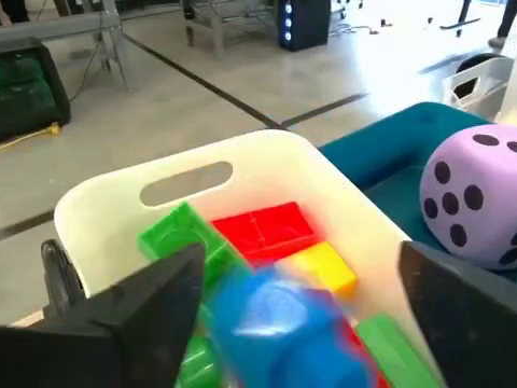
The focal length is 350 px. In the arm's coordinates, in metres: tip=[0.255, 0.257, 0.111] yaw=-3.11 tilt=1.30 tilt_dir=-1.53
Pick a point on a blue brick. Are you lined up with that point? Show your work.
Blue brick: pixel (274, 324)
Spot straight below the gripper: (304, 350)
Gap right in the picture ≈ -0.012 m
Gap up in the picture ≈ 0.009 m
Picture right, in the arm's axes = (cos(yaw), sin(yaw)) = (cos(-3.11), sin(-3.11)) = (-1.000, -0.032)
Picture up, in the arm's axes = (-sin(yaw), cos(yaw)) = (0.032, -1.000)
Move = gap right × picture right + gap up × picture up = -0.012 × (-1.000, -0.032) + 0.009 × (0.032, -1.000) = (0.012, -0.009) m
Target = tip + move = (0.255, 0.257) + (0.012, -0.009) = (0.267, 0.248) m
Length of the move = √(0.012² + (-0.009)²) = 0.015 m
Lined up (within 0.02 m)? 0.015 < 0.02, so yes
